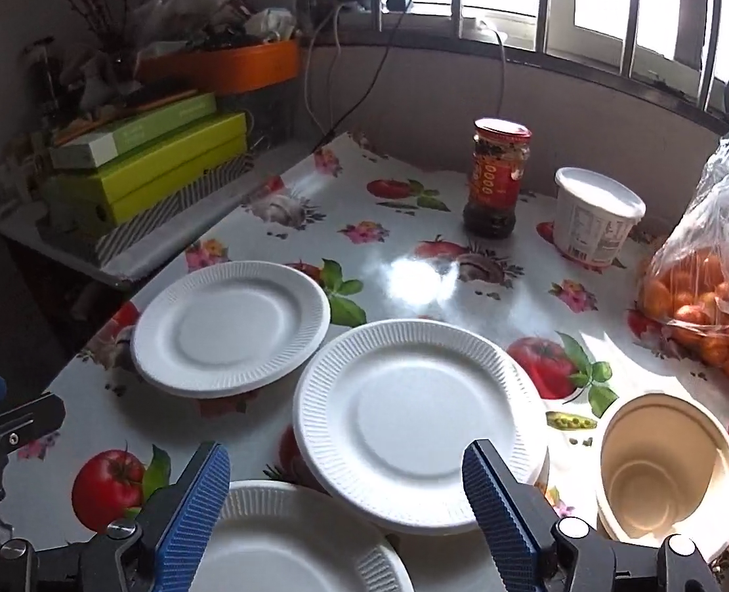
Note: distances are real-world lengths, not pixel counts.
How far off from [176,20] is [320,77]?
29.6 cm

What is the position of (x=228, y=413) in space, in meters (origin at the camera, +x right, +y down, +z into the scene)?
(-0.101, 0.086, 0.279)

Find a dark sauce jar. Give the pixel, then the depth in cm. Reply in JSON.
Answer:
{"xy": [499, 177], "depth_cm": 42.4}

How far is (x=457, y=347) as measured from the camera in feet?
1.038

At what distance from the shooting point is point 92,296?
0.786 metres

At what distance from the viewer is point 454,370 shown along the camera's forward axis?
304mm

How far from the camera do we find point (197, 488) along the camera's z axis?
0.282 ft

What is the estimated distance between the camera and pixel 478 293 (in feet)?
1.268

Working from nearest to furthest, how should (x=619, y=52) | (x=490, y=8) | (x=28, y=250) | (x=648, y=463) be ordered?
(x=648, y=463) → (x=619, y=52) → (x=490, y=8) → (x=28, y=250)

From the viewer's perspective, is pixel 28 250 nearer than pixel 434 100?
No

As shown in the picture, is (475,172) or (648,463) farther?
(475,172)

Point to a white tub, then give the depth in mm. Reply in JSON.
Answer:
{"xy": [597, 223], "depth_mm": 397}

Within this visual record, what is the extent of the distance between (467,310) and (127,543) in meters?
0.342

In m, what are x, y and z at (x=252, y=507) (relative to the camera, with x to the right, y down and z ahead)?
(-0.068, 0.127, 0.214)

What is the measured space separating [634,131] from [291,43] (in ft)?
1.929

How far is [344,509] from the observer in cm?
21.3

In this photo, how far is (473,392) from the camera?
11.39 inches

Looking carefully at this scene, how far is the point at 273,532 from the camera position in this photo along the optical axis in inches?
8.12

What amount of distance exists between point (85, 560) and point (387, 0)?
79.7 cm
